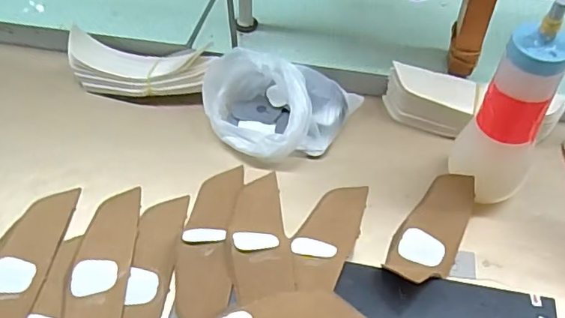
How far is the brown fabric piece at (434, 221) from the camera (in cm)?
47.4
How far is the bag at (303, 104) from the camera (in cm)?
55.0
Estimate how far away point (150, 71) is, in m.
0.579
